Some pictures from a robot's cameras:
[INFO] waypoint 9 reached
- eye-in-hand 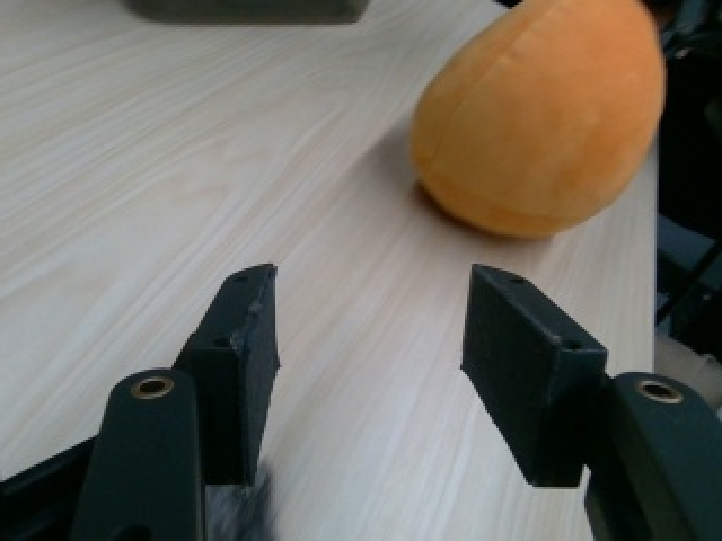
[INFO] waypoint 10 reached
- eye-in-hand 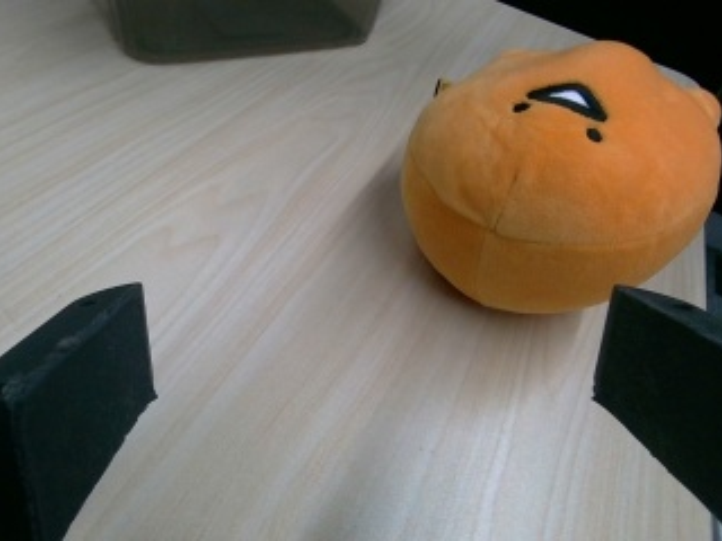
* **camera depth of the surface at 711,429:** 6.6 cm
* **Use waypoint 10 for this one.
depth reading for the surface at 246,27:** 32.3 cm
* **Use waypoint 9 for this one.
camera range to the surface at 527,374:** 8.2 cm
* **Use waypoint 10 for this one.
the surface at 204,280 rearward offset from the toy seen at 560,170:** 4.4 cm
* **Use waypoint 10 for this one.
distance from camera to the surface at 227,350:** 19.4 cm
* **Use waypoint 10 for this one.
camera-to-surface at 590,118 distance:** 17.4 cm
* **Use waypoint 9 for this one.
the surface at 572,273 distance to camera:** 28.9 cm
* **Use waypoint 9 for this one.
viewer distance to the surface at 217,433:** 7.5 cm
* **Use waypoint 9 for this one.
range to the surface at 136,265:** 20.1 cm
